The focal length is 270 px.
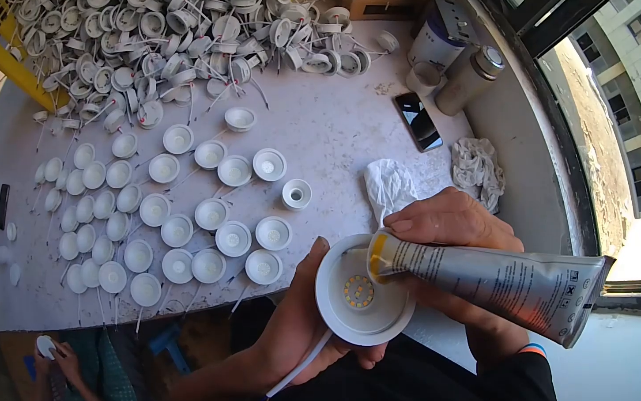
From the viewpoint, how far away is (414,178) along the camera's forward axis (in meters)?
0.625

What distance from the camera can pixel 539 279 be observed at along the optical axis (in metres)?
0.091

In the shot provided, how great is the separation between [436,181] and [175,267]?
2.097ft

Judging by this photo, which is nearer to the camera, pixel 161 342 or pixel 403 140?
pixel 403 140

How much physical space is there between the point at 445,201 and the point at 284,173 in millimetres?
458

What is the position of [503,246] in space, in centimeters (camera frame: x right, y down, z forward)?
(10.2, 2.6, 12.5)

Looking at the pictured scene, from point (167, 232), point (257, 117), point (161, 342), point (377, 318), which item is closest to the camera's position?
point (377, 318)

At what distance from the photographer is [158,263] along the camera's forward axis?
0.517 m

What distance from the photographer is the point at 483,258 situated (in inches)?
4.26

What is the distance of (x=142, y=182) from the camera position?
54.7 cm

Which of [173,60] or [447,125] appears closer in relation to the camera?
[173,60]

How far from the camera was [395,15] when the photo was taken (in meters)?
0.698

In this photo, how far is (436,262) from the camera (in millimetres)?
116

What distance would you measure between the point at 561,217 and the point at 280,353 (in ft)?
2.154

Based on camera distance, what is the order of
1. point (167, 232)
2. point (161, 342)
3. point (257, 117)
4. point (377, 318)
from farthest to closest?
point (161, 342), point (257, 117), point (167, 232), point (377, 318)

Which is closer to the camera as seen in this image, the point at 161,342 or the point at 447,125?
the point at 447,125

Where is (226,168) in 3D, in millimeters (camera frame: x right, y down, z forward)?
(-198, -67, 547)

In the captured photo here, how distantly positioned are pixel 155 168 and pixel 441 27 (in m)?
0.750

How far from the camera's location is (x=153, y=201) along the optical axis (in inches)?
20.70

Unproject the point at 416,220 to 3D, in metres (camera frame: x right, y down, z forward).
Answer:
(0.051, 0.011, 0.138)

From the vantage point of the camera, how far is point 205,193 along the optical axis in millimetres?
559

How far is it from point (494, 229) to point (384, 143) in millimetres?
535

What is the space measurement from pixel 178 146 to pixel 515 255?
0.630 metres
